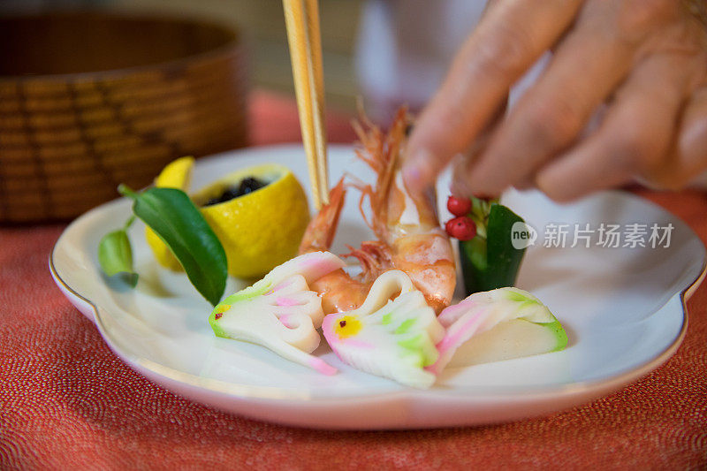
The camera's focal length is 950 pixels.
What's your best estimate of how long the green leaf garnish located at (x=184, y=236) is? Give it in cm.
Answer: About 6 cm, I think.
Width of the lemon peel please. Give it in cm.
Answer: Roughly 5 cm.
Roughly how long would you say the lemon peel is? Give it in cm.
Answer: Probably 7 cm.
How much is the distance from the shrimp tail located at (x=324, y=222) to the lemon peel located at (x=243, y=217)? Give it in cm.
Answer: 4 cm or so.
